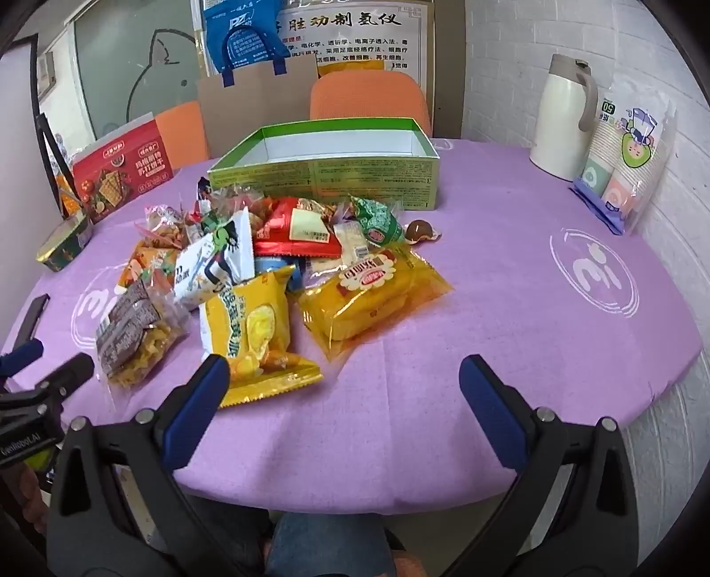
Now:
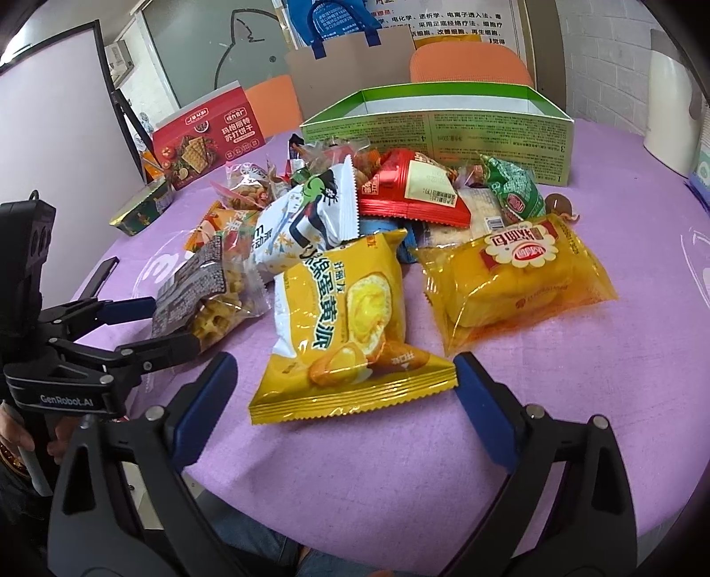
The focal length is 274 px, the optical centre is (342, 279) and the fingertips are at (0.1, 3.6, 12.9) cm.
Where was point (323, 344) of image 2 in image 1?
[233, 354]
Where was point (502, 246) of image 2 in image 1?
[351, 278]
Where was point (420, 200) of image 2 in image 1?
[301, 240]
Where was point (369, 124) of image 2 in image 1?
[265, 171]
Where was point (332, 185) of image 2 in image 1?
[234, 234]
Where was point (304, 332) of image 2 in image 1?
[221, 346]
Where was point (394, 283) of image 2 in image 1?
[279, 310]
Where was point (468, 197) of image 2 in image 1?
[342, 231]
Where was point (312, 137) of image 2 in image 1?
[218, 182]
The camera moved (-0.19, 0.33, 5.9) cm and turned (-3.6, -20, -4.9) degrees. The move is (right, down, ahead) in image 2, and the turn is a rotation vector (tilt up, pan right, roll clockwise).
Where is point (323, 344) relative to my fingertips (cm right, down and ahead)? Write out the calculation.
In image 1: (233, 354)
Lens distortion: too large to triangulate
Depth by eye ≈ 10.7 cm
Right of the camera = (x − centre x) × depth ÷ focal length = (323 − 342) × 10.7 ÷ 274 = -0.7 cm
Down from the camera = (y − centre y) × depth ÷ focal length = (344 − 279) × 10.7 ÷ 274 = 2.5 cm
Offset = (right, down, depth) − fingertips = (-0.7, 2.5, 10.7) − (0.1, 3.6, 12.9) = (-0.8, -1.1, -2.2) cm
Between the fingers? maybe
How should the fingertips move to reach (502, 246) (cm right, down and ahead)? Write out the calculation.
In image 1: (351, 278)
Lens distortion: too large to triangulate
Depth by eye ≈ 11.0 cm
Right of the camera ≈ 7.3 cm
Down from the camera ≈ -1.5 cm
Offset = (right, down, depth) − fingertips = (7.3, -1.5, 11.0) − (0.1, 3.6, 12.9) = (7.2, -5.1, -1.9) cm
Between the fingers? no
